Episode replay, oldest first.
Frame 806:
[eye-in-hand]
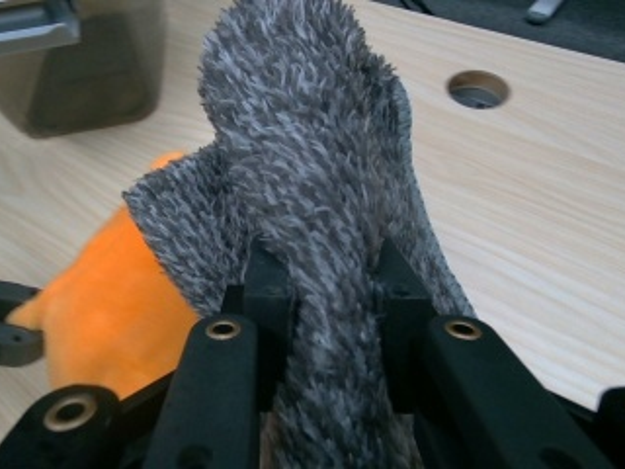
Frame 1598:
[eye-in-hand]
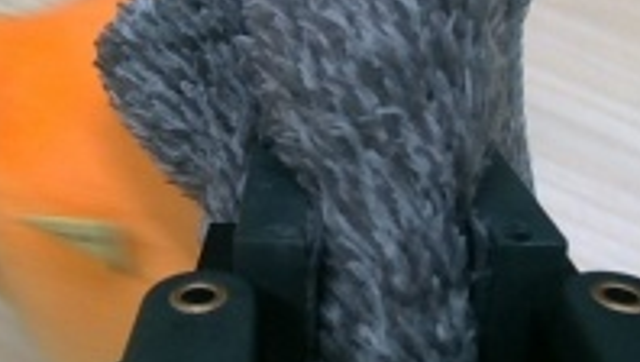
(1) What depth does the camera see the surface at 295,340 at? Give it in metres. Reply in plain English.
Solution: Seen from the camera, the surface at 295,340 lies at a depth of 0.077 metres.
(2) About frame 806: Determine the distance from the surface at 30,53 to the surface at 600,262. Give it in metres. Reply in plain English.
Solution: The distance of the surface at 30,53 from the surface at 600,262 is about 0.393 metres.
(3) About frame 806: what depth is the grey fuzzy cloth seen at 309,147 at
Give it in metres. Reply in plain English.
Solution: The depth of the grey fuzzy cloth seen at 309,147 is 0.084 metres.
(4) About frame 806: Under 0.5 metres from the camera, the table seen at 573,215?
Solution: yes
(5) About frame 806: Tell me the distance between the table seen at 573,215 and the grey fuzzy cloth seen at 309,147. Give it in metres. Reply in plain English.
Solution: Measured in 3D, the distance from the table seen at 573,215 to the grey fuzzy cloth seen at 309,147 is 0.264 metres.
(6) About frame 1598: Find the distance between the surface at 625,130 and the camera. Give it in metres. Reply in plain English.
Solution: The surface at 625,130 has a depth from the camera of 0.269 metres.
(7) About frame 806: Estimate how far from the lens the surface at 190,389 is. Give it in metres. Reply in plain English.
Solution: The estimated depth of the surface at 190,389 from the camera is 0.056 metres.
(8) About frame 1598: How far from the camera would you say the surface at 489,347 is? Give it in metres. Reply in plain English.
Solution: The surface at 489,347 is at a depth of 0.078 metres.
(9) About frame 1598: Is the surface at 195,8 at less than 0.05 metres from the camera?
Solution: no
